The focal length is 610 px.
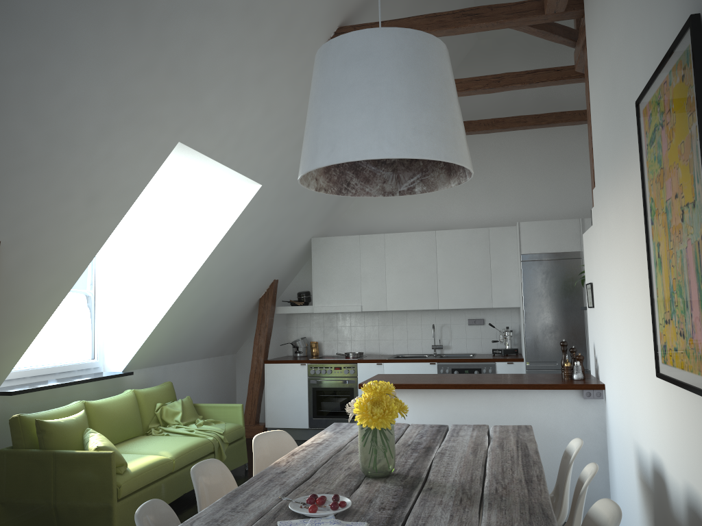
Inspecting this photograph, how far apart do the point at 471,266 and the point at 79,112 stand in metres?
4.71

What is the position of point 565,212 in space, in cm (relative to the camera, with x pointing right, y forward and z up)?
(252, 712, 59)

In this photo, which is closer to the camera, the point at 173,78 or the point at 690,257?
the point at 690,257

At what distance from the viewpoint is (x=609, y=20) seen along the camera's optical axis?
331cm

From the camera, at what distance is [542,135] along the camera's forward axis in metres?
7.25

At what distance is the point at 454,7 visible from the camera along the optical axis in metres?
6.25

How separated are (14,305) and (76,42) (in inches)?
69.5

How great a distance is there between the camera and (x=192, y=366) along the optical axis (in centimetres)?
687

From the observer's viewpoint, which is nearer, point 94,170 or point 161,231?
point 94,170

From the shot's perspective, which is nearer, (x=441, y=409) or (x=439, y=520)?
(x=439, y=520)

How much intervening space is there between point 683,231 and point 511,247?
15.7 ft

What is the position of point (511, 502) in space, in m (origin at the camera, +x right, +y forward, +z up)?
(0.53, 2.02, -0.80)

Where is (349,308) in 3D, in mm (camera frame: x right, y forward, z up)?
(-12, 7156, -537)

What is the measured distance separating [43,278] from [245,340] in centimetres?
427

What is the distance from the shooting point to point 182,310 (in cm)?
576

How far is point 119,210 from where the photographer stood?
157 inches

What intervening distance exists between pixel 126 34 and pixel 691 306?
9.24 ft

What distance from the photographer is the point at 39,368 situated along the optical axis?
486cm

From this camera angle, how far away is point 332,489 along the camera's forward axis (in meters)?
2.23

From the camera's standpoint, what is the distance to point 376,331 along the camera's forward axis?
24.8ft

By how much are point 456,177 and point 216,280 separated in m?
3.85

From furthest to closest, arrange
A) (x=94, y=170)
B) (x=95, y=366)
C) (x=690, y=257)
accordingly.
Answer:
(x=95, y=366)
(x=94, y=170)
(x=690, y=257)

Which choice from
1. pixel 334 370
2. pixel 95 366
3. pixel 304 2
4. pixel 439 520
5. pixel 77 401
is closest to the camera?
pixel 439 520
